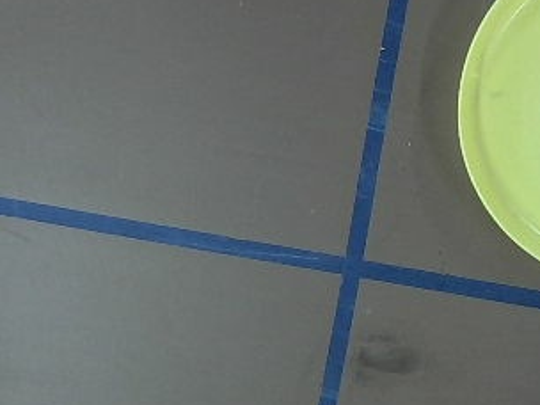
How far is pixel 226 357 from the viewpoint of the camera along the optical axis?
45.9cm

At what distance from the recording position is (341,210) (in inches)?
17.46

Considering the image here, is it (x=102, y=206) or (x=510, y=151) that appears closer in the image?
(x=510, y=151)

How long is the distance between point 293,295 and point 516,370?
0.422 feet

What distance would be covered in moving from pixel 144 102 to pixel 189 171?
4.4 cm

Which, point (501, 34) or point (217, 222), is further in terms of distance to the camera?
point (217, 222)

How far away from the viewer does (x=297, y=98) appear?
440 millimetres

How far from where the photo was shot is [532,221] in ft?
1.397

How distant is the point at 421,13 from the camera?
0.428m

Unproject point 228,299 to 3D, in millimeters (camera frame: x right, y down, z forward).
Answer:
(-23, 53, 456)

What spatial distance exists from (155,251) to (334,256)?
98mm

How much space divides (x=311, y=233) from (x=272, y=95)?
0.078m

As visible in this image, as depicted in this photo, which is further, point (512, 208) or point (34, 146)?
point (34, 146)

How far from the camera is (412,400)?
0.450m

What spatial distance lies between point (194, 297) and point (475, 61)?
0.198 metres

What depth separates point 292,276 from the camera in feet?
1.477

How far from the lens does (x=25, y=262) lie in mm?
466

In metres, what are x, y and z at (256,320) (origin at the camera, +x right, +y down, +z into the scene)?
(-0.007, 0.065, 0.455)

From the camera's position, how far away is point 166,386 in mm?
465

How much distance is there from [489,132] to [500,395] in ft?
0.476

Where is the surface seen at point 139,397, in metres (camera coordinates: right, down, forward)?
(-0.072, 0.108, 0.467)
